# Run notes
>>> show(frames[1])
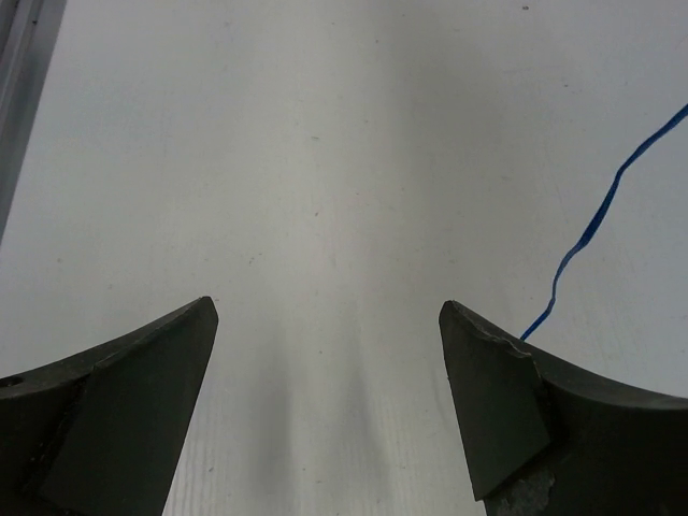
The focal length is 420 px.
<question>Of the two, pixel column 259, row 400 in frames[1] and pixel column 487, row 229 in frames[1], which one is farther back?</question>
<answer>pixel column 487, row 229 in frames[1]</answer>
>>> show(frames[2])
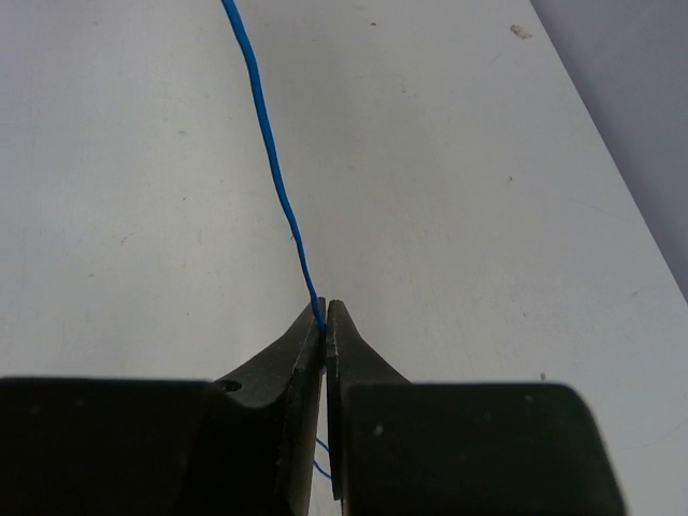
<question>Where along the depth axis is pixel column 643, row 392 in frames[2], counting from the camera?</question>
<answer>380 mm</answer>
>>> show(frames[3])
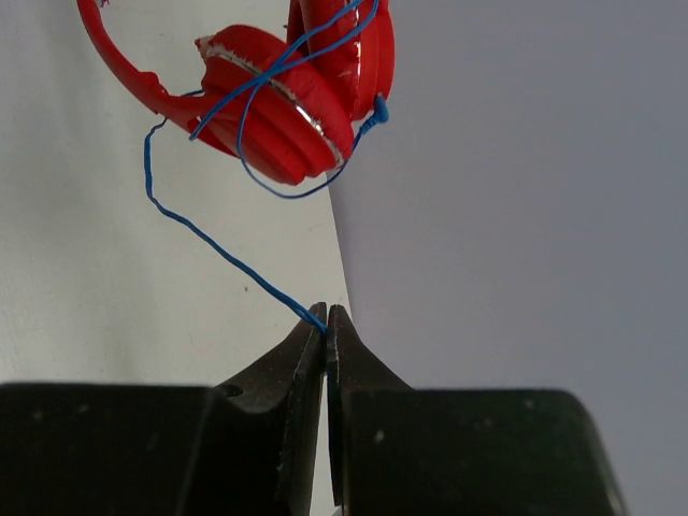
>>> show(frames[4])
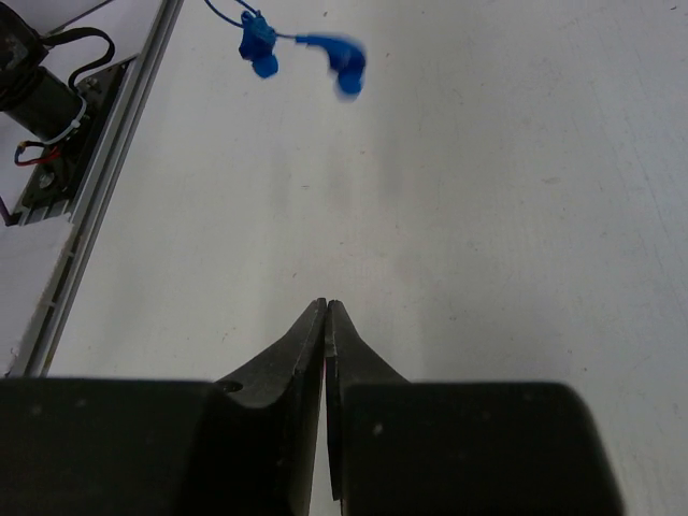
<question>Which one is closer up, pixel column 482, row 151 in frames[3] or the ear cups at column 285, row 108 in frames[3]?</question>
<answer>the ear cups at column 285, row 108 in frames[3]</answer>
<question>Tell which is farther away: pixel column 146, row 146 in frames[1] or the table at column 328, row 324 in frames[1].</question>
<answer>pixel column 146, row 146 in frames[1]</answer>
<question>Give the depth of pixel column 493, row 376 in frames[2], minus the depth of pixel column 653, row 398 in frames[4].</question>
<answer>188 mm</answer>
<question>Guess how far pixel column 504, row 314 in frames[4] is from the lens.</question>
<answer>196 mm</answer>
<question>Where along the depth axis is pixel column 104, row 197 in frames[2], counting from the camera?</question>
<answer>323 mm</answer>
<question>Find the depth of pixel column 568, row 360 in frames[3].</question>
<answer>554 mm</answer>
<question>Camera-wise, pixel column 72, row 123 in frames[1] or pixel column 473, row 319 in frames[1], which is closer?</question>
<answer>pixel column 473, row 319 in frames[1]</answer>
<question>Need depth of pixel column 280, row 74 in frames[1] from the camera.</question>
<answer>348 mm</answer>
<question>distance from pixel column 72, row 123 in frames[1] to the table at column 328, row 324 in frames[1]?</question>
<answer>241 mm</answer>
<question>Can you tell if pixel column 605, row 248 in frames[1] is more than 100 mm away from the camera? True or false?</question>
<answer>true</answer>
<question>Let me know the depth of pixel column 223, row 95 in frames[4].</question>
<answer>391 mm</answer>
